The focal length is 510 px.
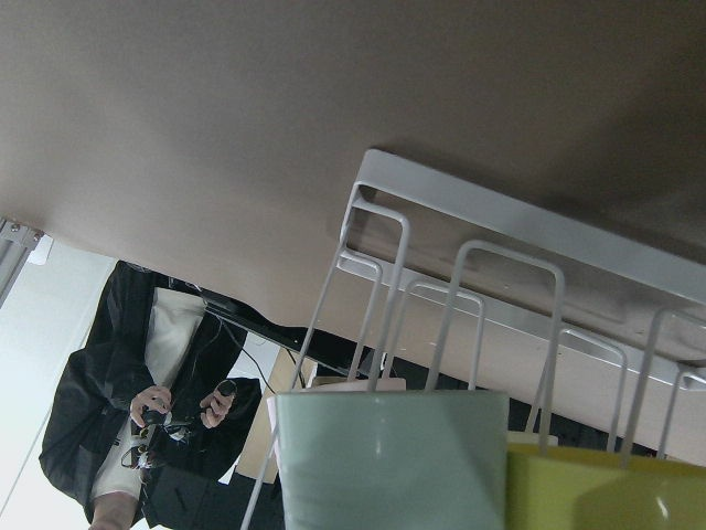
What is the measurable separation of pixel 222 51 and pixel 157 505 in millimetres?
1193

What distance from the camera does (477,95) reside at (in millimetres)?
142

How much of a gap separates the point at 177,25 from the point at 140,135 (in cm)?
10.3

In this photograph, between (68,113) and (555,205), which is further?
(68,113)

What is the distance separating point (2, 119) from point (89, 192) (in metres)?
0.096

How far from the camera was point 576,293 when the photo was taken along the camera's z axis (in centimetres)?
25.7

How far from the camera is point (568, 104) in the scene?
0.133 m

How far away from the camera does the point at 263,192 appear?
26.7 cm

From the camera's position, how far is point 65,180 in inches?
14.63

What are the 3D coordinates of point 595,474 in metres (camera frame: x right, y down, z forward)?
(0.067, 0.057, 0.142)

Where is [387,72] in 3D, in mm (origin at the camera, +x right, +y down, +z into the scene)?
(10, -55, 145)

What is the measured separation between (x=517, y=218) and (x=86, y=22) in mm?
162

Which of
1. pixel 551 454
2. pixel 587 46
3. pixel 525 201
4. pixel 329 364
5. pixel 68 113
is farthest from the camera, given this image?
pixel 329 364

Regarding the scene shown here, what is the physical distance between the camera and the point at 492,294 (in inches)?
11.88

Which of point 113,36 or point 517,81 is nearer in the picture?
point 517,81

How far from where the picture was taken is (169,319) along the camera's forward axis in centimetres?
150.0

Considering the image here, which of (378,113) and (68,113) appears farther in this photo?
(68,113)

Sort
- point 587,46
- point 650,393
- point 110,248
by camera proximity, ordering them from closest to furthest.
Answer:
1. point 587,46
2. point 650,393
3. point 110,248

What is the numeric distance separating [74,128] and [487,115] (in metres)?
0.222

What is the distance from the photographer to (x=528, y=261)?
0.677 feet

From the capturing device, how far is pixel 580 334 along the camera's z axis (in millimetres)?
282

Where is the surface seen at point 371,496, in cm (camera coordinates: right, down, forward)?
(0.5, 5.9, 13.3)

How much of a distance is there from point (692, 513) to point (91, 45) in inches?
9.47
